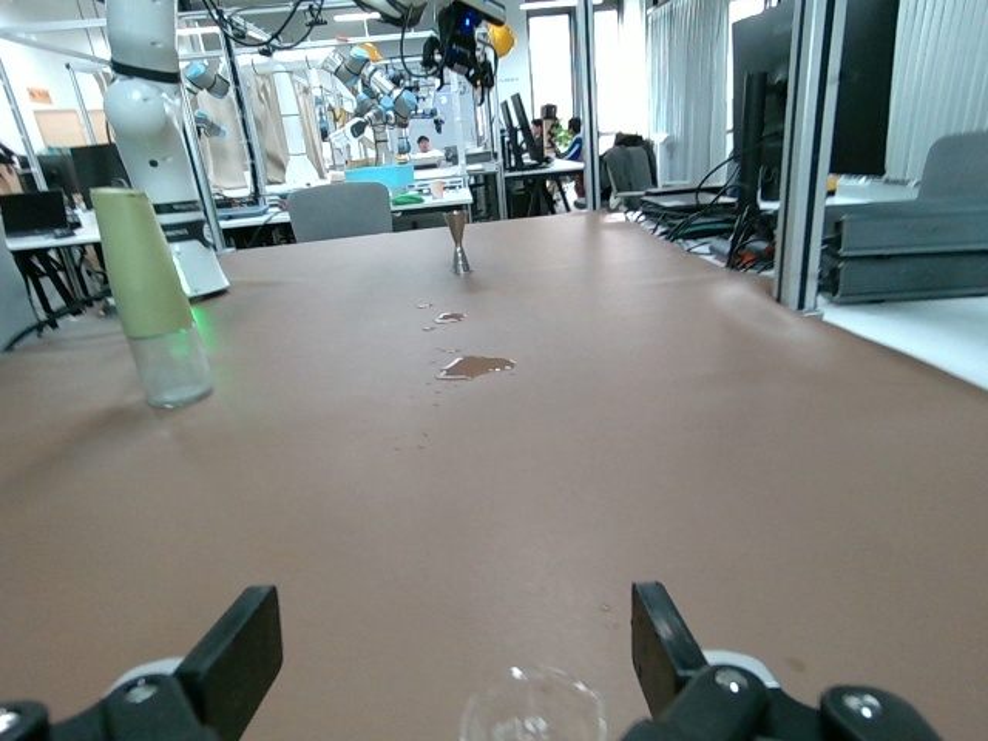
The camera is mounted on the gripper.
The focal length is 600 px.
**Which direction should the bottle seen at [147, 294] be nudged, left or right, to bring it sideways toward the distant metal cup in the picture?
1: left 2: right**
2

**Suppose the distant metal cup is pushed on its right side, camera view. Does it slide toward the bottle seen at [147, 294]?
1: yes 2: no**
1

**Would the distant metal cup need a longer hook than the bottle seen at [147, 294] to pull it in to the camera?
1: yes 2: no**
1

